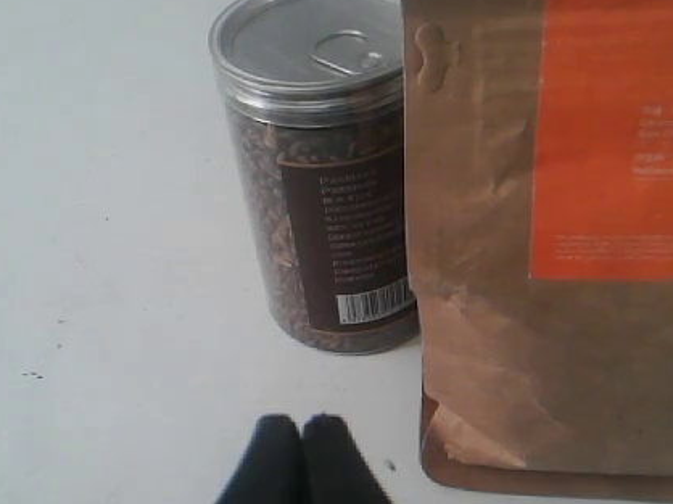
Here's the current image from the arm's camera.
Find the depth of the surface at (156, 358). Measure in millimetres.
Estimated at 319 millimetres.
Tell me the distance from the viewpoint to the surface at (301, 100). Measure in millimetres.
225 millimetres, roughly.
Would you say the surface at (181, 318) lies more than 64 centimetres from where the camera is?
nope
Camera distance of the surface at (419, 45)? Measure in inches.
Estimated at 7.1 inches.
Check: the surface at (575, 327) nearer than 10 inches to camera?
yep
